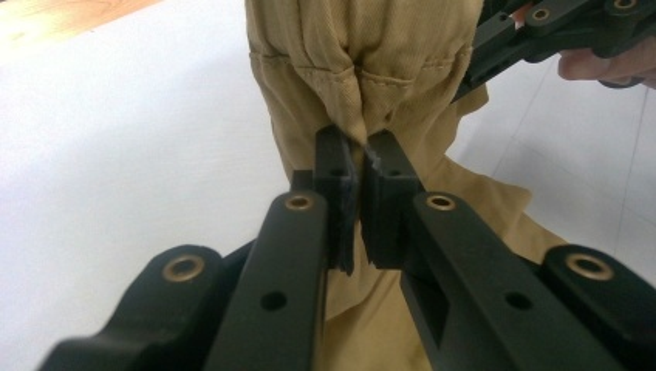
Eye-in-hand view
<question>How far is the tan cloth at (x=364, y=70) from me, looking through this camera in mm?</question>
<answer>94</answer>
<question>Check: the point at (x=141, y=231) nearer than 100 mm to camera?</question>
<answer>No.</answer>
<question>Let me know whether the point at (x=613, y=133) is farther from the camera than 600 mm.</question>
<answer>No.</answer>
<question>How far away from the viewer does the point at (x=308, y=252) sit in mm?</question>
<answer>64</answer>
<question>What's the length of the vector from the tan cloth at (x=364, y=70) to the point at (x=492, y=180) in mm?</question>
<answer>174</answer>
<question>Which object has the greater depth, the point at (x=568, y=90) or the point at (x=492, y=180)?</question>
<answer>point at (x=568, y=90)</answer>
<question>Is the point at (x=608, y=207) at less than 600 mm from the camera?</question>
<answer>Yes.</answer>
<question>Compute the depth of the point at (x=140, y=67) in camera coordinates. Measure in mm.</question>
<answer>240</answer>
